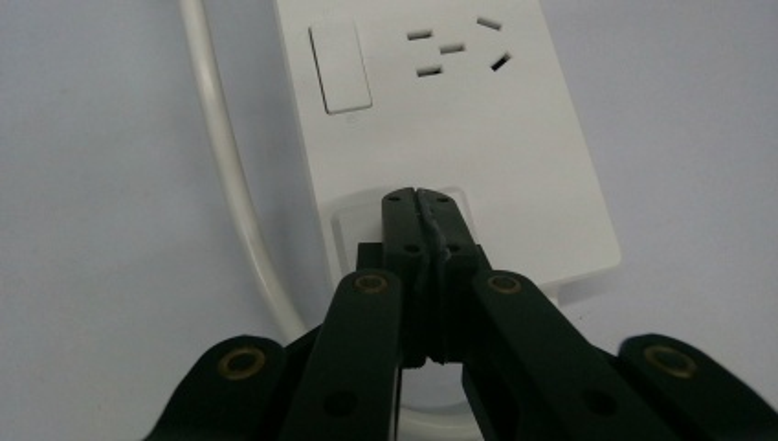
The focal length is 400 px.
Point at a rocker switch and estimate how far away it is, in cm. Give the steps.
Position in the image: (342, 67)
Opposite edges: (318, 71), (361, 61)
Size in the image = √((361 − 318)² + (71 − 61)²) = 44 px
Actual size ≈ 1.3 cm
Distance from the camera = focal length × actual size / size in the image = 400 × 1.3 / 44 = 11.8 cm
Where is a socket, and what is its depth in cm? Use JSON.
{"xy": [455, 48], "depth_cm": 12.4}
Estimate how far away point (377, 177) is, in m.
0.113
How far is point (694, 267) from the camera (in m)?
0.142
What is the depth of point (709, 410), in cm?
5.1
